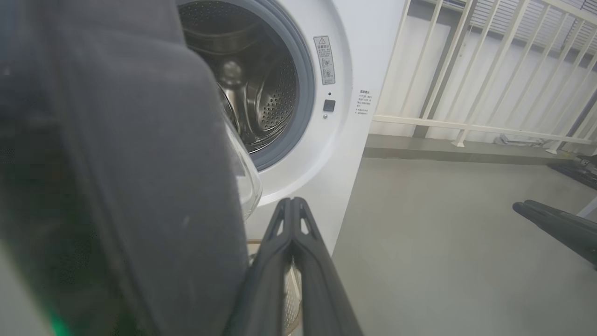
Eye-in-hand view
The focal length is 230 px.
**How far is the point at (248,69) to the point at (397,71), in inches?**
40.8 inches

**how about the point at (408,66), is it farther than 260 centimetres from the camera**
no

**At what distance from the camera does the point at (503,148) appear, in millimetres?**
1477 millimetres

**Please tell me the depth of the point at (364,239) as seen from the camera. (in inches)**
30.6 inches

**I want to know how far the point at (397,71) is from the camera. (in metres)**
1.328 metres

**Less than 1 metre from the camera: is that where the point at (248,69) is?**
yes

